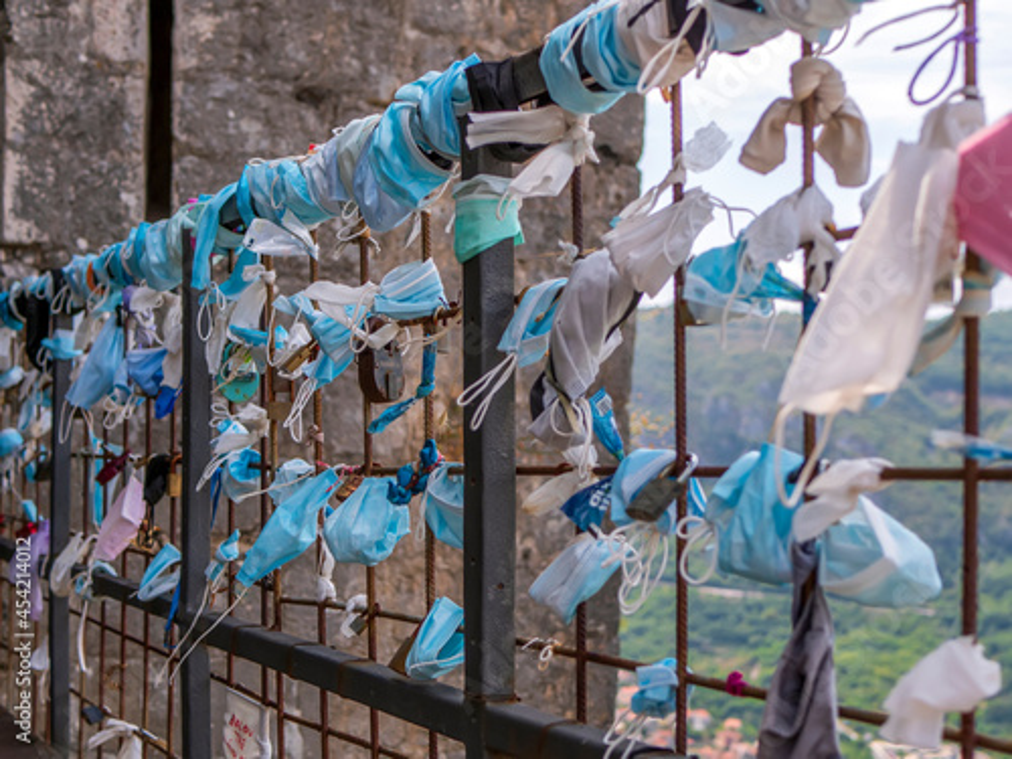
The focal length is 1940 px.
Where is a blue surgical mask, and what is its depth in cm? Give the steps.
Pixel: (519, 345)
Endpoints: (472, 426), (561, 278)
Span in the image = sqrt((561 - 472)^2 + (426 - 278)^2) = 173 px
Real span ≈ 11.8 cm
Distance from the camera = focal length * real span / span in the image = 1940 * 11.8 / 173 = 132.3 cm
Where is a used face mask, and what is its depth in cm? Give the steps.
Pixel: (881, 280)
Endpoints: (804, 482), (966, 102)
Span in the image = sqrt((966 - 804)^2 + (482 - 102)^2) = 413 px
Real span ≈ 21.4 cm
Distance from the camera = focal length * real span / span in the image = 1940 * 21.4 / 413 = 100.5 cm
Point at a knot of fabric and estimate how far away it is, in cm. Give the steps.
Pixel: (826, 114)
Endpoints: (760, 118), (867, 132)
Span in the image = sqrt((867 - 760)^2 + (132 - 118)^2) = 108 px
Real span ≈ 6.3 cm
Distance from the camera = focal length * real span / span in the image = 1940 * 6.3 / 108 = 113.2 cm
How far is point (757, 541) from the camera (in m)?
1.12
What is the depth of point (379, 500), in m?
1.58
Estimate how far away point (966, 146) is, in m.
1.00
